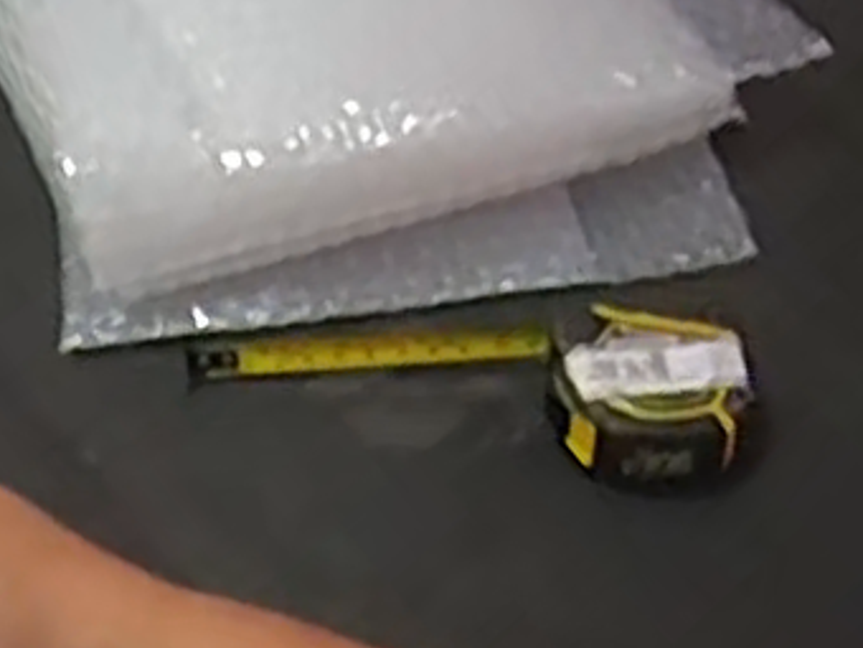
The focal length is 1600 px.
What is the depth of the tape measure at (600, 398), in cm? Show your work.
Opposite edges: (198, 344), (752, 441)
Physical span ≈ 17.5 cm
Span in pixels = √((752 − 198)² + (441 − 344)²) = 562 px
Distance from the camera = focal length × physical span ÷ span in pixels = 1600 × 17.5 ÷ 562 = 49.8 cm
